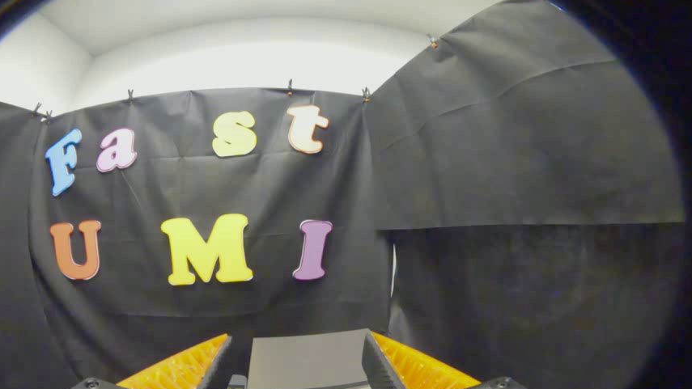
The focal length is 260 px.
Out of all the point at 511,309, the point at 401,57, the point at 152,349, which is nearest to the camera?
the point at 511,309

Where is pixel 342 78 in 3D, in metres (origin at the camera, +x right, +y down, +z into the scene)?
(0.011, -0.733, 1.287)

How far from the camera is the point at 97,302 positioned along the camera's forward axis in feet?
2.100

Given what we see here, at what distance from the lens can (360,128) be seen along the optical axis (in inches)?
48.88

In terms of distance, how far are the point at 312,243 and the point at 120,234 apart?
2.769ft

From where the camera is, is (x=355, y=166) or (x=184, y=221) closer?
(x=184, y=221)

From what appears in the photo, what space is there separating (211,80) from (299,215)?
34.63 inches

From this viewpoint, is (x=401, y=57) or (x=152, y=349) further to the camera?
(x=401, y=57)

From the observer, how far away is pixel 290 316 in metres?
0.985

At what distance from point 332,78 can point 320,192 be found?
0.722 meters

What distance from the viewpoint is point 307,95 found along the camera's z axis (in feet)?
3.946

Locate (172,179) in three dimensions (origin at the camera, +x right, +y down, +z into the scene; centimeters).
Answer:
(-69.0, -10.0, 89.2)

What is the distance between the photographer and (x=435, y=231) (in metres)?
0.879

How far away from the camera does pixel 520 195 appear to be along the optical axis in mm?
531

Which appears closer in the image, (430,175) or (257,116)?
(430,175)

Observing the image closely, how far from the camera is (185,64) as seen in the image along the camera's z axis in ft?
3.220

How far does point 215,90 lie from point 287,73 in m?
0.370

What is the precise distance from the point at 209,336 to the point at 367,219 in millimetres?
917

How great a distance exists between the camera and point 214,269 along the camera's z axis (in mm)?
895

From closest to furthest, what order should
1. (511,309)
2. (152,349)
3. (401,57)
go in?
(511,309) < (152,349) < (401,57)

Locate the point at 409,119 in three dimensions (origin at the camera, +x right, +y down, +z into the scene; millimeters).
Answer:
(246, -332, 936)

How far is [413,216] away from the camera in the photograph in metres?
0.908

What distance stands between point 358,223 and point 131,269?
1.018 meters
